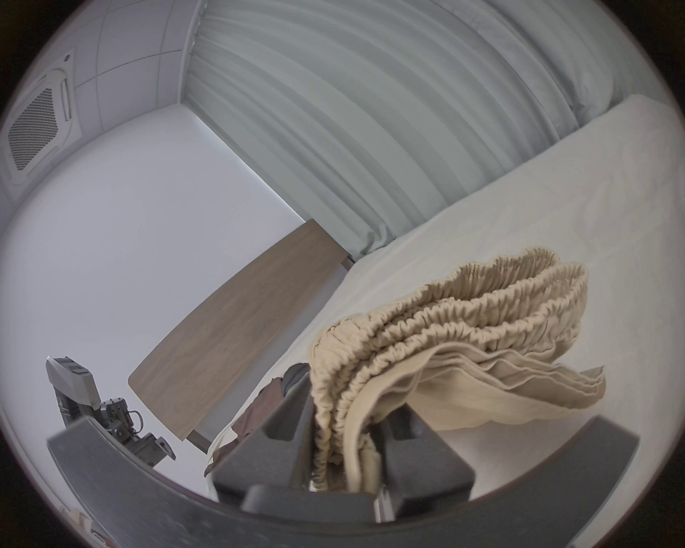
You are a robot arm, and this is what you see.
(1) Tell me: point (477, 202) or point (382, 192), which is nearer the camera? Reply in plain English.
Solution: In this photo, of point (477, 202) and point (382, 192), the one closer to the camera is point (477, 202).
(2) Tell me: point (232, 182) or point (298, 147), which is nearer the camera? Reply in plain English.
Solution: In this photo, of point (232, 182) and point (298, 147), the one closer to the camera is point (298, 147).
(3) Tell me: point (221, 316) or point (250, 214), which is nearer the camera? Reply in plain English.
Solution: In this photo, of point (221, 316) and point (250, 214), the one closer to the camera is point (221, 316).
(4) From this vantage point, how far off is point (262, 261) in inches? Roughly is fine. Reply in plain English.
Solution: From the viewpoint of this photo, point (262, 261) is 41 inches away.
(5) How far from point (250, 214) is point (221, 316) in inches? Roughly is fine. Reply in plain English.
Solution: A string stretched from point (221, 316) to point (250, 214) would measure 28 inches.
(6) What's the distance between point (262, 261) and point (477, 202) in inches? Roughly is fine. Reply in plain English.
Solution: Point (477, 202) lies at a distance from point (262, 261) of about 44 inches.
